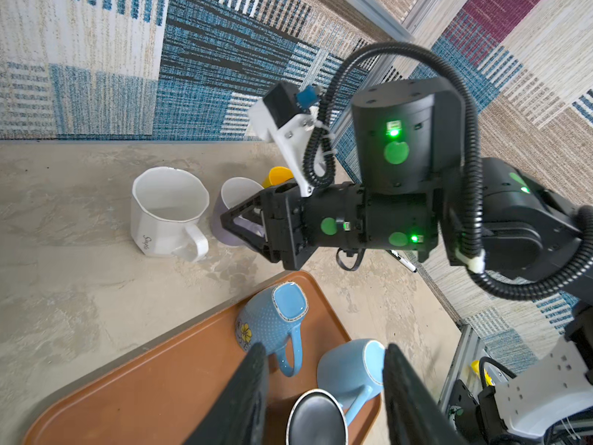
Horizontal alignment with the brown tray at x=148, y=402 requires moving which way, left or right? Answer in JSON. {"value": "left"}
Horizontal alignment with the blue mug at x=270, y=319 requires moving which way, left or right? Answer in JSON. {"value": "left"}
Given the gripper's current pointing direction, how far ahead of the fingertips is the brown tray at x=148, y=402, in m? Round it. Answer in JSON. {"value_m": 0.10}
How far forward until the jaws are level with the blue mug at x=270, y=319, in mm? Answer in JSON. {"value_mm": 172}
